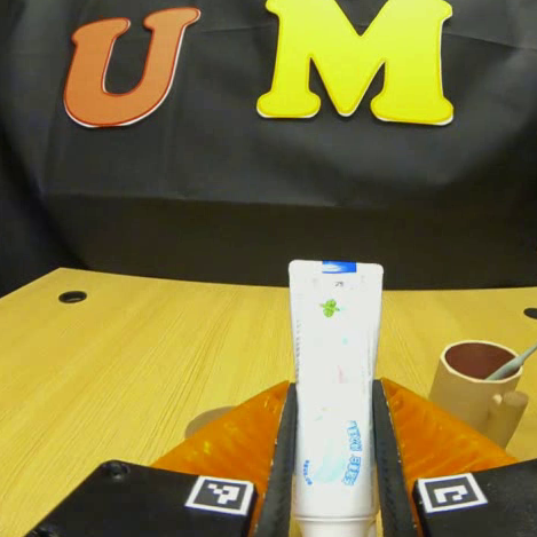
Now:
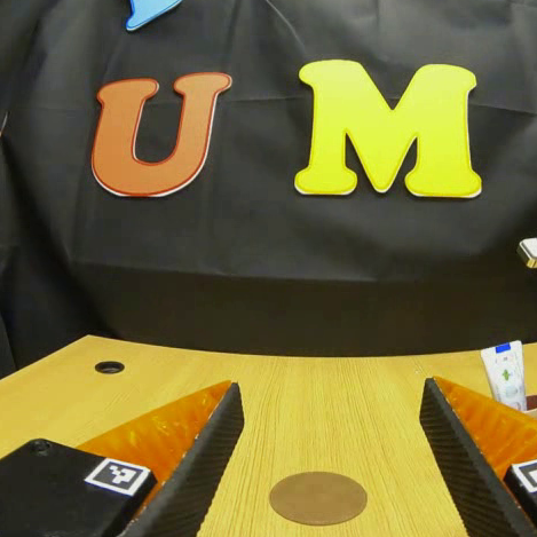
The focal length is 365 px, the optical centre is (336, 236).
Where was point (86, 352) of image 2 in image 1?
[53, 283]
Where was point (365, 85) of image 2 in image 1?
[333, 12]
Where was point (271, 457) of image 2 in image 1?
[203, 378]
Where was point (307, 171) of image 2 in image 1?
[269, 94]
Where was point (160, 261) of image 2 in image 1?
[125, 189]
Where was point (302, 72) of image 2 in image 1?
[269, 2]
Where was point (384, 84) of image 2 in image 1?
[353, 12]
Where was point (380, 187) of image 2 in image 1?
[344, 110]
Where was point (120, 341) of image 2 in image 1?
[88, 272]
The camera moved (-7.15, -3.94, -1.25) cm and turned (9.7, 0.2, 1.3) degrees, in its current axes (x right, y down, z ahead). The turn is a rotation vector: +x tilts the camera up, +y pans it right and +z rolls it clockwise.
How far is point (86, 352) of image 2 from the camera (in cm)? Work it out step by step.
In image 1: (53, 283)
Lens distortion: too large to triangulate
Depth by eye ≈ 52.0 cm
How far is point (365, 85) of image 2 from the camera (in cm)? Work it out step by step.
In image 1: (333, 12)
Lens distortion: too large to triangulate
Depth by eye ≈ 64.0 cm
